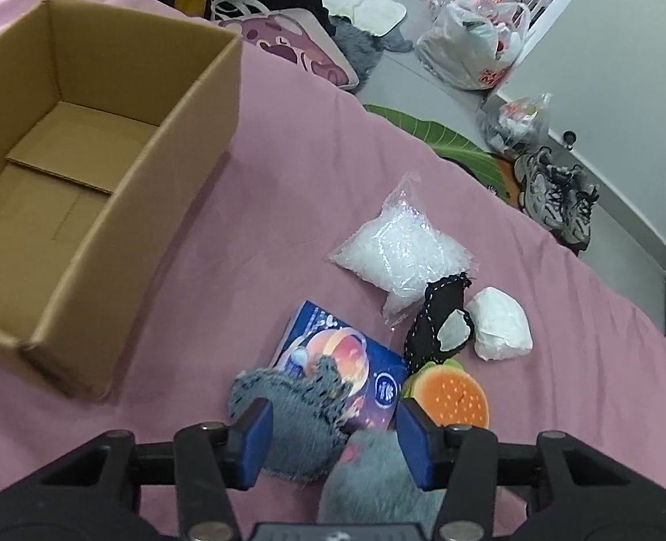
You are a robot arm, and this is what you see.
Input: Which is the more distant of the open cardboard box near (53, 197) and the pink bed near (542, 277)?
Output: pink bed
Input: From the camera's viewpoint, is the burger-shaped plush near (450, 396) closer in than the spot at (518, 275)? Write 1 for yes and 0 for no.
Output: 1
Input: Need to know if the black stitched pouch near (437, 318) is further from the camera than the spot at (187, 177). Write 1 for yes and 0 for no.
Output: 1
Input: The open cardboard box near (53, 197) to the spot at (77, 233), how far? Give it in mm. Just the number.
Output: 35
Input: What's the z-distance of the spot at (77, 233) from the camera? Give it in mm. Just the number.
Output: 222
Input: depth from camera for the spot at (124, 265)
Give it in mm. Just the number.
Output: 162
